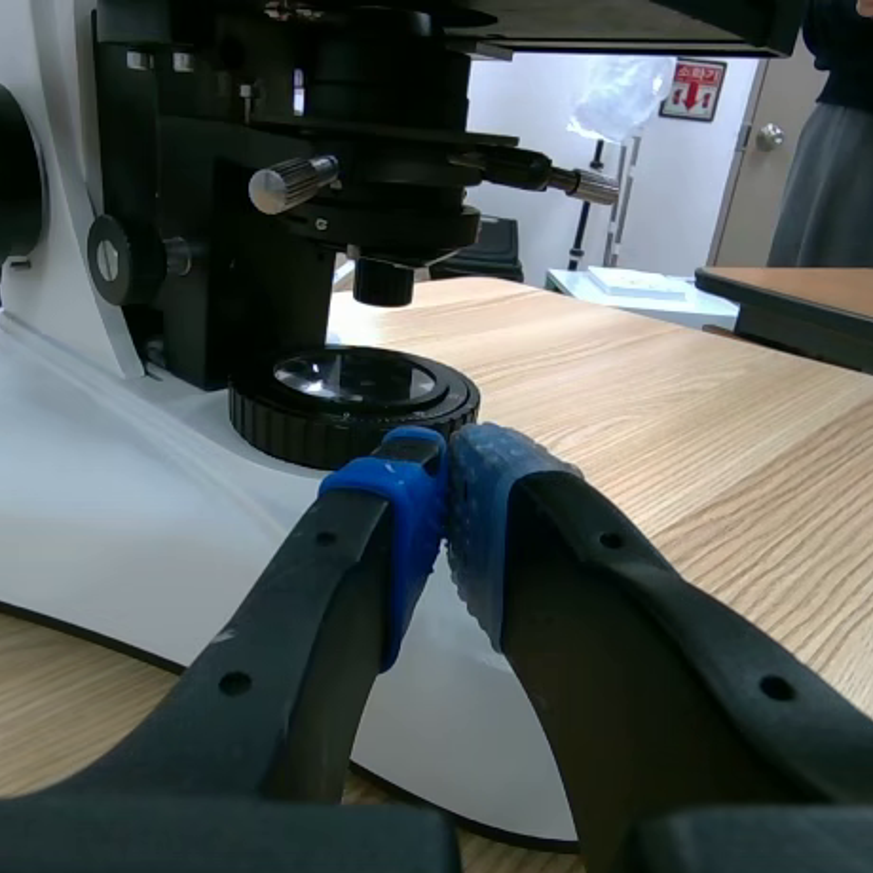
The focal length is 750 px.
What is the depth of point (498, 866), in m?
0.162
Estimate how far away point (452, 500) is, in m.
0.124
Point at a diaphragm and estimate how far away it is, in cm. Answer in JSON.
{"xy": [405, 186], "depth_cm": 17.5}
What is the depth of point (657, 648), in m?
0.075
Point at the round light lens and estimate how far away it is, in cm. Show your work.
Location: (353, 390)
Edges: (274, 371), (433, 382)
Apparent span = √((433 - 274)² + (382 - 371)²) = 159 px
Real span ≈ 4.1 cm
Depth = focal length · real span / apparent span = 750 · 4.1 / 159 = 19.3 cm
